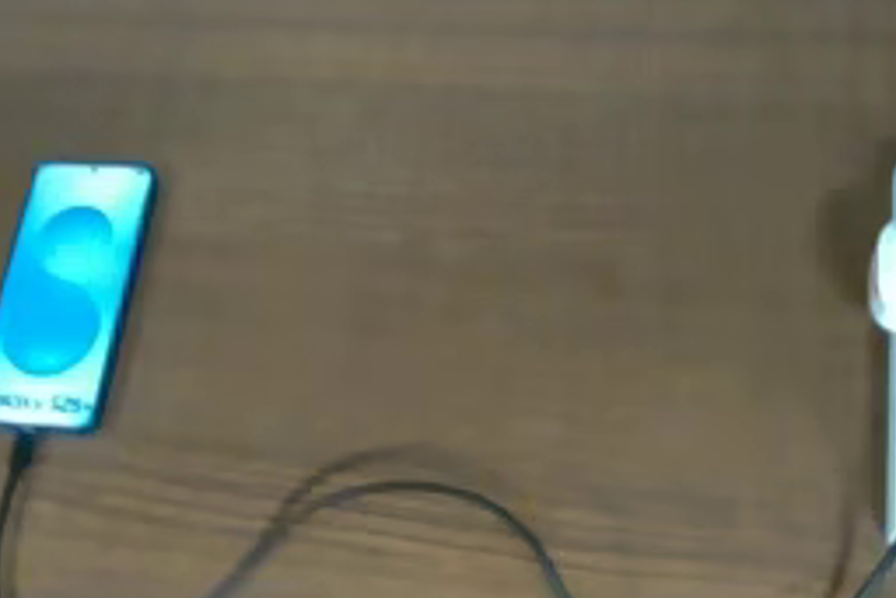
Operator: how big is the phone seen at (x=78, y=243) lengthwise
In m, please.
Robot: 0.156 meters
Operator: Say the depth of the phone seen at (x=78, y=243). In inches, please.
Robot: 25.1 inches
